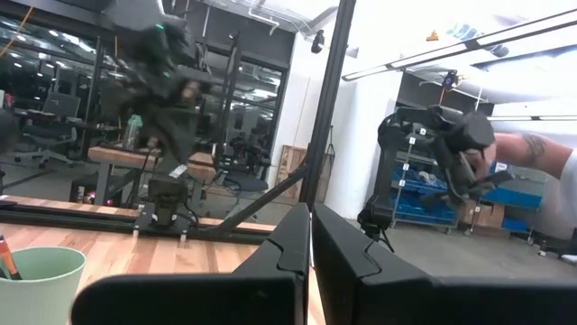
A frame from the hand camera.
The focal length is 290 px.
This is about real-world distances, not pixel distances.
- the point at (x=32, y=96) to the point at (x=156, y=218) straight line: 4031 millimetres
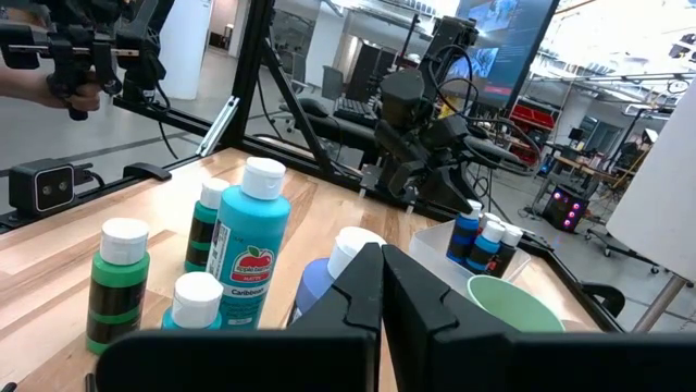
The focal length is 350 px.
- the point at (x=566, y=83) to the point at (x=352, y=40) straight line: 2766 millimetres
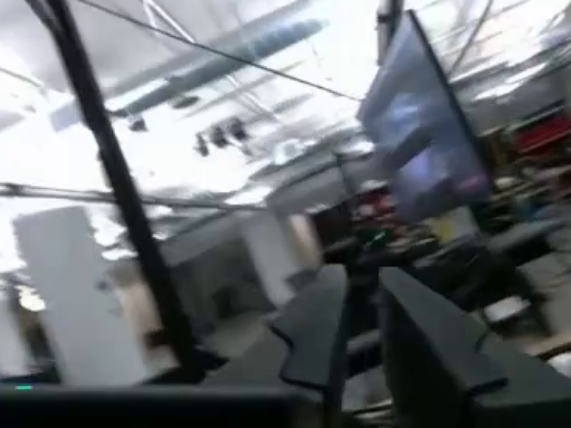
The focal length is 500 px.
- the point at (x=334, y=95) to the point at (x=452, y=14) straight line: 1371 millimetres
